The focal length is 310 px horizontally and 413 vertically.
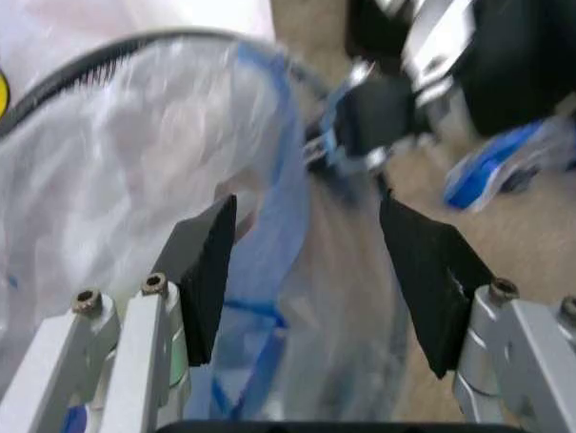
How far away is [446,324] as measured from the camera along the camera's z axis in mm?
91

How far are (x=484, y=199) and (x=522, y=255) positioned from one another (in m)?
0.085

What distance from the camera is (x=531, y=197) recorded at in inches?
21.06

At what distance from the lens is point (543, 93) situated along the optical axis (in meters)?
0.117

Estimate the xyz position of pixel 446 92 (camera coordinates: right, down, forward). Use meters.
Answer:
(0.069, -0.040, 0.135)

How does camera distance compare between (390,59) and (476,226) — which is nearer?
(476,226)

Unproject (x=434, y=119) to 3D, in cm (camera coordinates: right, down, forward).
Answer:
(6.8, -3.4, 14.5)

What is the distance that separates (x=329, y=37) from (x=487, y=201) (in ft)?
1.690

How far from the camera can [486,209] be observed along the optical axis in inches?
21.30

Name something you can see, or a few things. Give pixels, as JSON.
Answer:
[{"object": "bag", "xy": [122, 205]}]

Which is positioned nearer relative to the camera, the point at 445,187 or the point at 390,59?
the point at 445,187

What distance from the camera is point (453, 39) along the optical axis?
5.12 inches

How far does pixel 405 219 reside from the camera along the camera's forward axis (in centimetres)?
12.1

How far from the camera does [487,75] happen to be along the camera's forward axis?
125mm

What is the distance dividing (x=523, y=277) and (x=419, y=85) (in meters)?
0.470

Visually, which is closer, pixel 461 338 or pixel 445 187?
pixel 461 338

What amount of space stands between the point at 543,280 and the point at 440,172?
0.199 m

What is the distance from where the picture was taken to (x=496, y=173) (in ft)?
1.609
